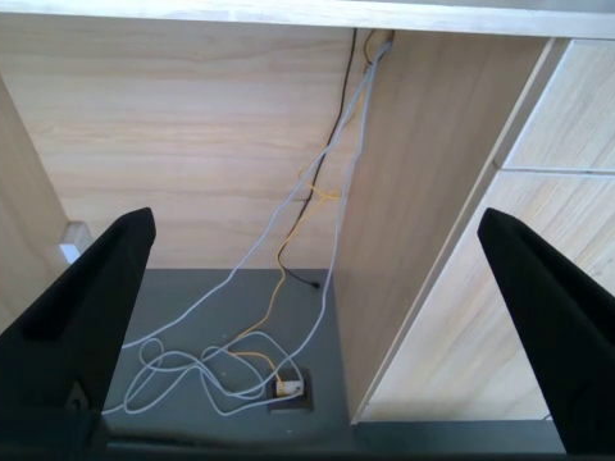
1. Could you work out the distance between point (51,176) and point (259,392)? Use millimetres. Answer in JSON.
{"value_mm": 766}
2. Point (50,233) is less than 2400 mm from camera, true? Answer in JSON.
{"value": true}
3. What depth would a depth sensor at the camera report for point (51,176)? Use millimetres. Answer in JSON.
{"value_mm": 1056}
